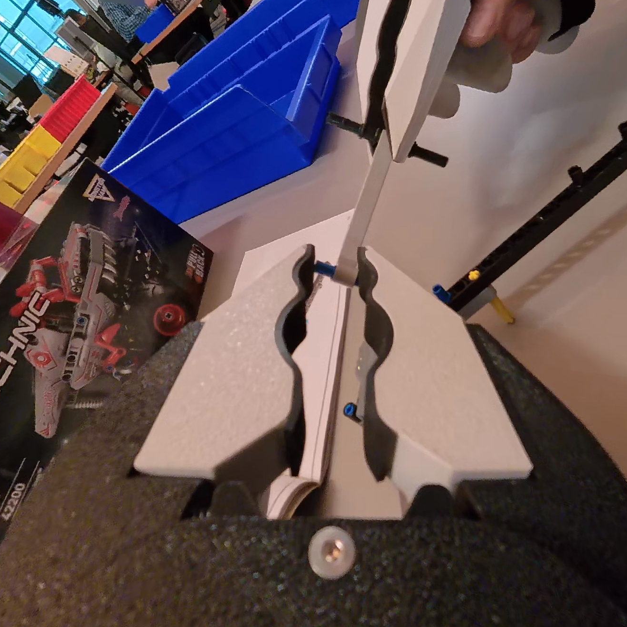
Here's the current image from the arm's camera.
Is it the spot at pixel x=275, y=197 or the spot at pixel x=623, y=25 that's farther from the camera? The spot at pixel x=275, y=197
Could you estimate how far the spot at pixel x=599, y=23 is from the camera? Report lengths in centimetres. 23.8 centimeters
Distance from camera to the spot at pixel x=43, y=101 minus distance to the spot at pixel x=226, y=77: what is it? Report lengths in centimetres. 324.1 centimeters
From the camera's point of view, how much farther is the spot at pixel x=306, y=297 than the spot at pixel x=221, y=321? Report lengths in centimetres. 2.8 centimeters
